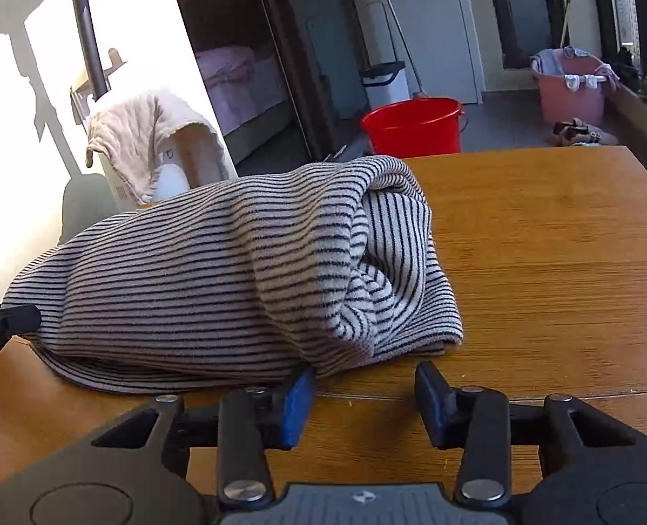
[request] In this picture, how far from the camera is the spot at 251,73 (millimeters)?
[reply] Maybe 2114 mm.
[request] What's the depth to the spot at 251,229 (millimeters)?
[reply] I'd say 146 mm.
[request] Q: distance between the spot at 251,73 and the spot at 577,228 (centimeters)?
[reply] Estimated: 225.1 cm.
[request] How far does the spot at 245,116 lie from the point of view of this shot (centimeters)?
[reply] Looks like 213.7 cm.
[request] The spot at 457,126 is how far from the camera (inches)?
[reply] It's roughly 45.9 in from the lens.
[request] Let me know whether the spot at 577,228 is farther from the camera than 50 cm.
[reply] No
